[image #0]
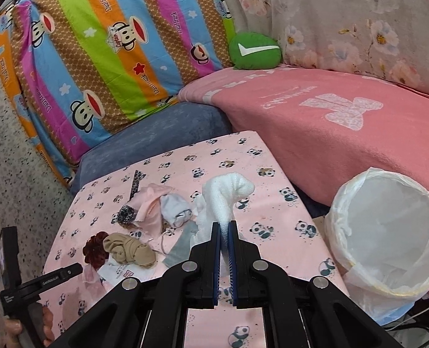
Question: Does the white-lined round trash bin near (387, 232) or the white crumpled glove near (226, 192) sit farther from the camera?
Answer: white-lined round trash bin

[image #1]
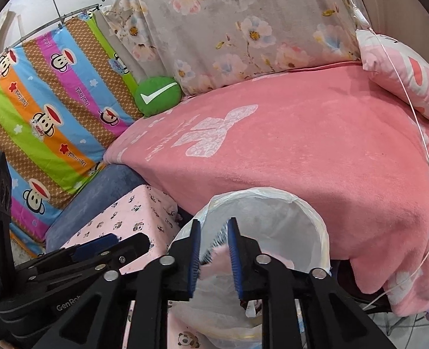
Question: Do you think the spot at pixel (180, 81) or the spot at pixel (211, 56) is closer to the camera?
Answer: spot at pixel (211, 56)

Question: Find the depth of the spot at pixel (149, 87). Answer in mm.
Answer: 1159

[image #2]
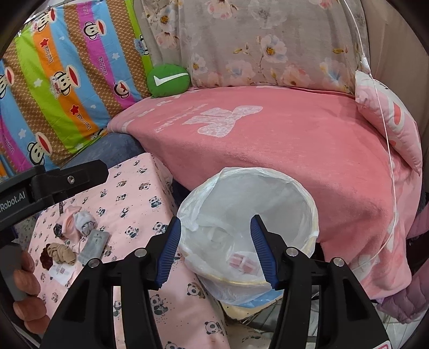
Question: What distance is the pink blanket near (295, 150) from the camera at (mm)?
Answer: 345

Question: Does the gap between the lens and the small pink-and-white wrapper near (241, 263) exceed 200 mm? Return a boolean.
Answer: True

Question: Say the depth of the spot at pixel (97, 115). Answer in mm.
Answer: 860

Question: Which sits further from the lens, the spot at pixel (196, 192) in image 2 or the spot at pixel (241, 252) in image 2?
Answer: spot at pixel (241, 252) in image 2

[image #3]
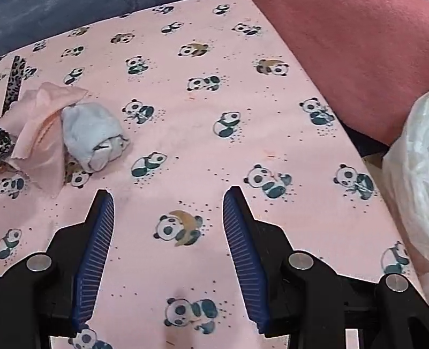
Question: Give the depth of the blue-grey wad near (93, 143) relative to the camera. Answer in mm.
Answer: 256

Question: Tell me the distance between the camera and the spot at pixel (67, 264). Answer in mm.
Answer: 82

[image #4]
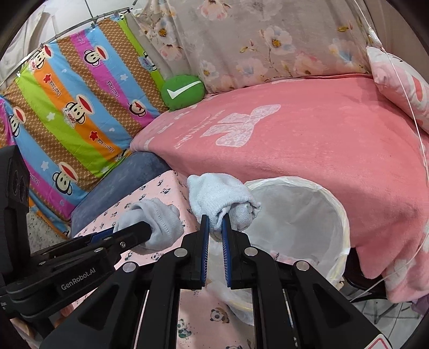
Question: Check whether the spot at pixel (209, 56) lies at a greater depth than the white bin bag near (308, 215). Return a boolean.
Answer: True

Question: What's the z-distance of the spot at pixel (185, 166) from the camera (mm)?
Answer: 627

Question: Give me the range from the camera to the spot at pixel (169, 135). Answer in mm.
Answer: 756

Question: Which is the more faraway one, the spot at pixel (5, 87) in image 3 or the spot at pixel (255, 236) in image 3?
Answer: spot at pixel (5, 87) in image 3

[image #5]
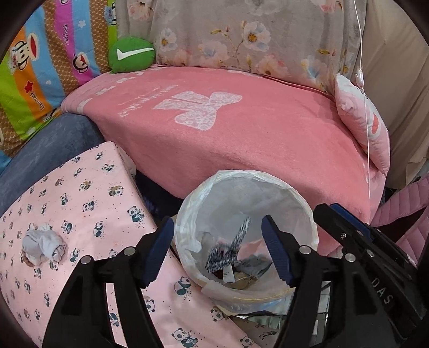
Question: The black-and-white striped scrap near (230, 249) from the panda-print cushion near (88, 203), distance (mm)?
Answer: 368

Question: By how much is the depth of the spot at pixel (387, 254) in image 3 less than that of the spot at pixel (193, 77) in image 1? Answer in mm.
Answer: 839

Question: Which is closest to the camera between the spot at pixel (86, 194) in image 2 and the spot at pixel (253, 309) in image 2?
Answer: spot at pixel (253, 309) in image 2

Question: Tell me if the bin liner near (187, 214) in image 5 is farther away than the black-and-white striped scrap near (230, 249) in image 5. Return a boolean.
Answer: False

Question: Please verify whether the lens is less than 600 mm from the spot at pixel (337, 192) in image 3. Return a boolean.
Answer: True

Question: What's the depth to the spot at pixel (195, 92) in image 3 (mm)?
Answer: 329

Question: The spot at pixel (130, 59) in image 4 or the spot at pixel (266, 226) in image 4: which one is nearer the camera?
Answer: spot at pixel (266, 226) in image 4

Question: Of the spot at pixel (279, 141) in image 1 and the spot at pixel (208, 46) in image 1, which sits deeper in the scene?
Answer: spot at pixel (208, 46) in image 1

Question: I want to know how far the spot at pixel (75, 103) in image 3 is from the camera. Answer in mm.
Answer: 264

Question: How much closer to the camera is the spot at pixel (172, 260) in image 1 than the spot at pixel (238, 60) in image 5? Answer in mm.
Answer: 675

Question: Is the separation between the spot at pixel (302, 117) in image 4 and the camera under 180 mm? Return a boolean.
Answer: False

